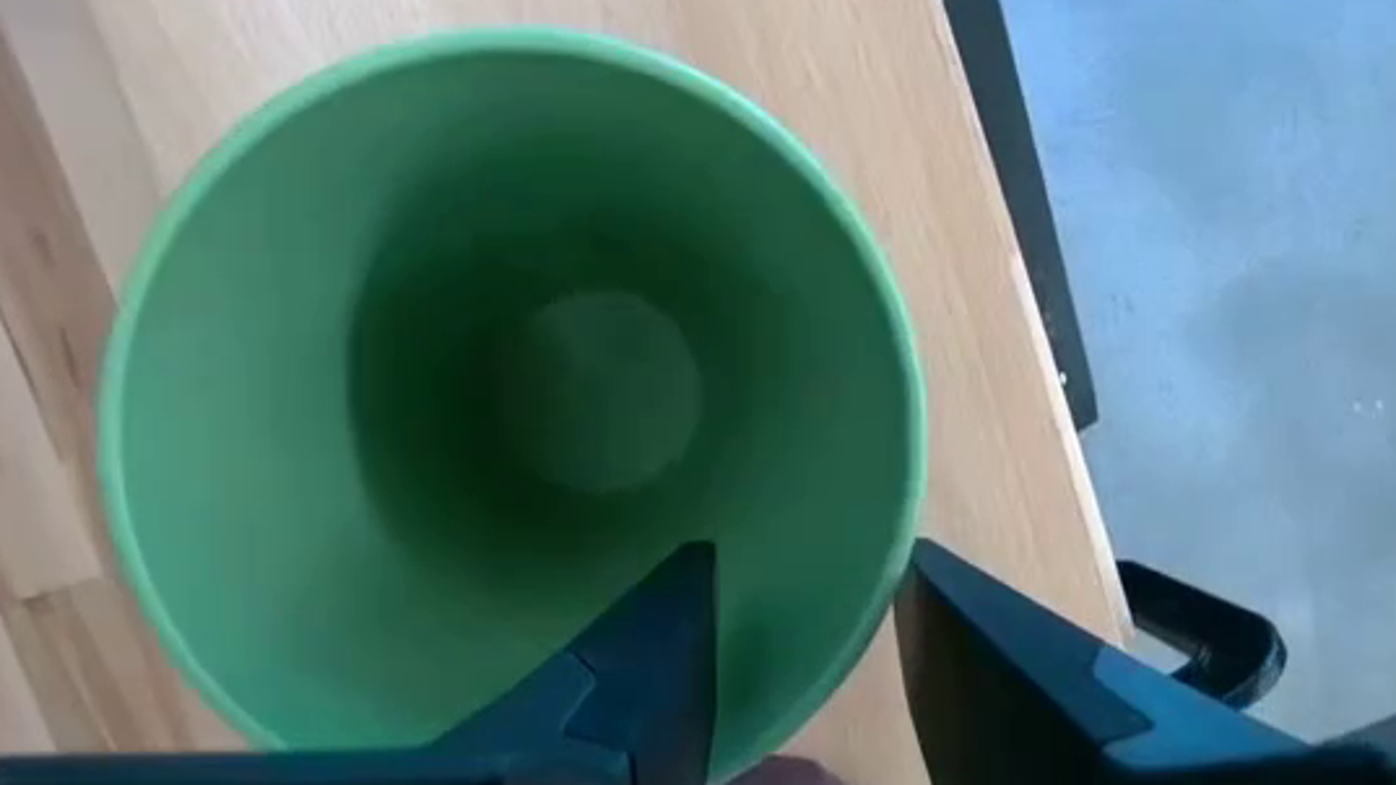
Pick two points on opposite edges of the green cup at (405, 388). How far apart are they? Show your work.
Actual size ≈ 8.5 cm
Endpoints: (105, 368), (922, 425)
Size in pixels = √((922 − 105)² + (425 − 368)²) = 819 px
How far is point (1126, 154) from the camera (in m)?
1.27
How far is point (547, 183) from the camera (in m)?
0.12
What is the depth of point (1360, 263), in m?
1.31
